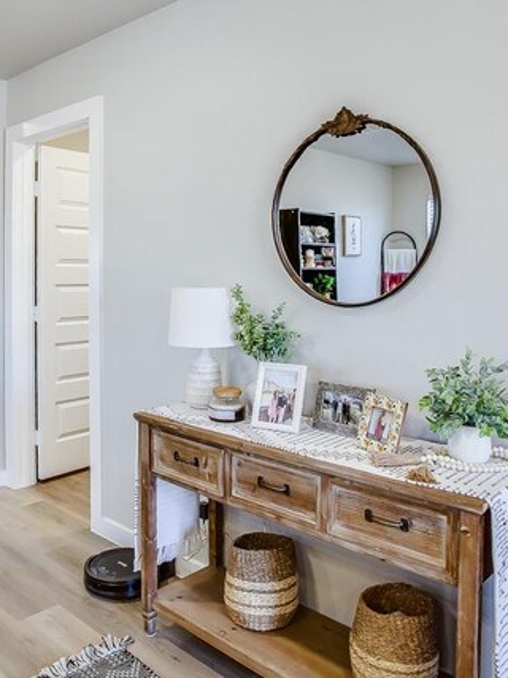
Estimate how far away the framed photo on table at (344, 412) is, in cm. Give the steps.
Endpoints: (318, 383), (374, 392)
Physical size: about 18.3 cm
Size in pixels = sqrt((374 - 318)^2 + (392 - 383)^2) = 57 px
Focal length: about 640 px
Depth = focal length * physical size / size in pixels = 640 * 18.3 / 57 = 205.5 cm
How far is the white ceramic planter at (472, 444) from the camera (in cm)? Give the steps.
Endpoints: (446, 444), (492, 444)
Physical size: about 12.3 cm
Size in pixels = 492 - 446 = 46 px
Depth = focal length * physical size / size in pixels = 640 * 12.3 / 46 = 171.1 cm
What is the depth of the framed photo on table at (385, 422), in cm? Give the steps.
Endpoints: (386, 395), (373, 453)
Physical size: about 17.5 cm
Size in pixels = sqrt((386 - 373)^2 + (453 - 395)^2) = 59 px
Depth = focal length * physical size / size in pixels = 640 * 17.5 / 59 = 189.8 cm
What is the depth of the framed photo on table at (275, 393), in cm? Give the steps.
Endpoints: (282, 362), (274, 430)
Physical size: about 22.8 cm
Size in pixels = sqrt((282 - 274)^2 + (430 - 362)^2) = 68 px
Depth = focal length * physical size / size in pixels = 640 * 22.8 / 68 = 214.6 cm
